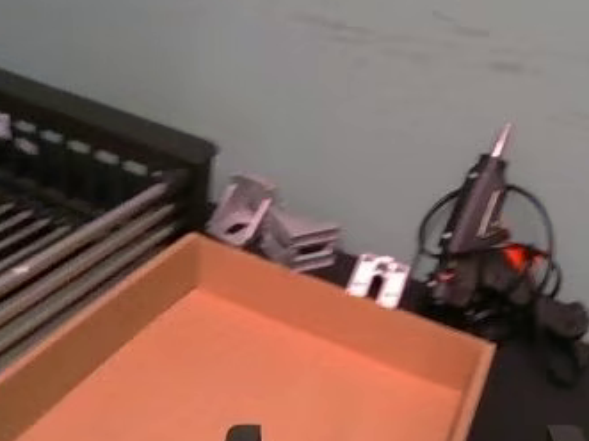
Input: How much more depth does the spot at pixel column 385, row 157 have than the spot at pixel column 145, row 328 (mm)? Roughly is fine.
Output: About 81 mm
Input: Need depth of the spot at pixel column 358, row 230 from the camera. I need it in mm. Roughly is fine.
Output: About 538 mm
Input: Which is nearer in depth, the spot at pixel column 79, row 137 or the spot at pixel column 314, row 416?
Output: The spot at pixel column 314, row 416
